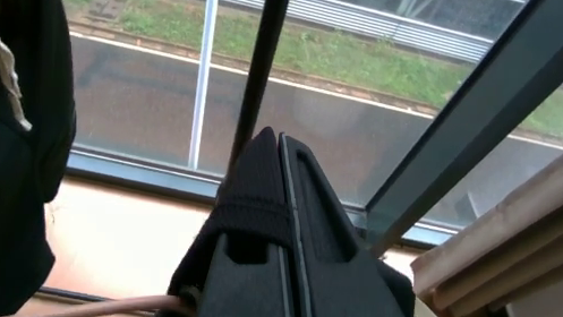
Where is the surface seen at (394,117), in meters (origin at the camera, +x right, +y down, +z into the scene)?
(0.344, -0.126, 1.160)

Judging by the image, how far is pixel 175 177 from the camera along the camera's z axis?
138.1 cm

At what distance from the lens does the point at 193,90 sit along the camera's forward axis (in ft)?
3.618

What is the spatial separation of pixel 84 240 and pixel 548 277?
58.31 inches

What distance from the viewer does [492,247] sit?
1.069 m

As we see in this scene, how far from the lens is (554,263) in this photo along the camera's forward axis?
109.7 cm

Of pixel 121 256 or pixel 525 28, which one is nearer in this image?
pixel 525 28

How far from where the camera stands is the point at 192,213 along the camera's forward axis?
4.460 feet

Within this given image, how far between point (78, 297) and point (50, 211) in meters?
0.341

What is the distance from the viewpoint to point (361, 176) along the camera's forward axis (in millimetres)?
1376

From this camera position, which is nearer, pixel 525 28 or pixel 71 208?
pixel 525 28

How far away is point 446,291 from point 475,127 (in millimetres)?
620

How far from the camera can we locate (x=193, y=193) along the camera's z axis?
1.358 metres

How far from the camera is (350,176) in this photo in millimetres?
1379

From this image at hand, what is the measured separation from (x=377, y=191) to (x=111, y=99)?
0.979m

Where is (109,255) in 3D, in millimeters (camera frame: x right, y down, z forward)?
(-575, 324, 1169)

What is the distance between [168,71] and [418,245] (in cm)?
116.8

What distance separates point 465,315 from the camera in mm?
1388

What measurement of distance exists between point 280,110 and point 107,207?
0.719 m

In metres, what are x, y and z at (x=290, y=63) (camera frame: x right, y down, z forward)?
(0.023, -0.261, 1.025)
